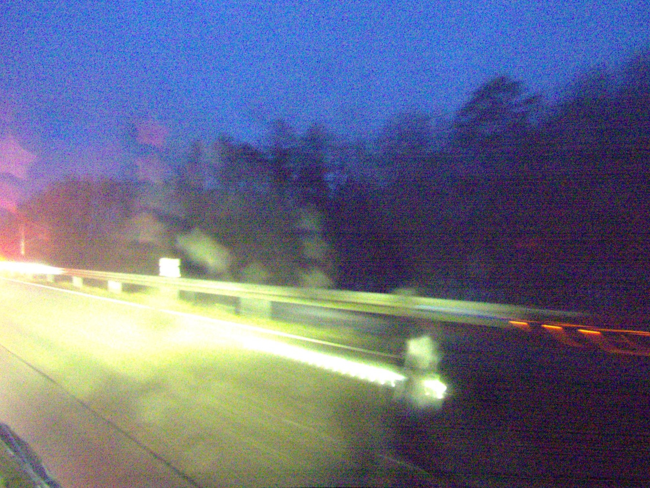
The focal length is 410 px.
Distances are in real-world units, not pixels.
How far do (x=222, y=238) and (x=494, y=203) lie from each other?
141 feet

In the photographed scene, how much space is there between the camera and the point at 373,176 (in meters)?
39.1

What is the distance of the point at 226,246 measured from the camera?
204 ft

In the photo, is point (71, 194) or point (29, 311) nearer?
point (29, 311)

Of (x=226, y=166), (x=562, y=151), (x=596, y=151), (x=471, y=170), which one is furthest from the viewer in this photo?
(x=226, y=166)

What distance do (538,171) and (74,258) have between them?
259 feet

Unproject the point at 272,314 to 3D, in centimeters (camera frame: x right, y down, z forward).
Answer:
(-408, 539, 3209)

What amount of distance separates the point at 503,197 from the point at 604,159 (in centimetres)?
869

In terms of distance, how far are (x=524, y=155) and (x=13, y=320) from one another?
119ft

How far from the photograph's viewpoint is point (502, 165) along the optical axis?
111 feet

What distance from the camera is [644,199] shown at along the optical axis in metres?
30.0

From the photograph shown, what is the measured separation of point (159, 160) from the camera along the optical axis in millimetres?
50148

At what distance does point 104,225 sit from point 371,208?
5980 cm

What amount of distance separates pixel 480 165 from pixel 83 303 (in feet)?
107

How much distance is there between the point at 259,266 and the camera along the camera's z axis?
171ft

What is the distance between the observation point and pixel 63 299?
13.2 meters

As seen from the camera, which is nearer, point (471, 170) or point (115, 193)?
point (471, 170)

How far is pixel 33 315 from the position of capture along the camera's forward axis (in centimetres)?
959

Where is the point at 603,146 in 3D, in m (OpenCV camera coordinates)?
(20.87, -7.11, 29.63)

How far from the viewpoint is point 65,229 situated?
245 feet

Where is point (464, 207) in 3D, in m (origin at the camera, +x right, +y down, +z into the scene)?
(14.08, -3.54, 40.26)

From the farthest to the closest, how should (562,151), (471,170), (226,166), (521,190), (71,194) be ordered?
(71,194), (226,166), (471,170), (562,151), (521,190)

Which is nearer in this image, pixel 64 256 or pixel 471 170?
pixel 471 170
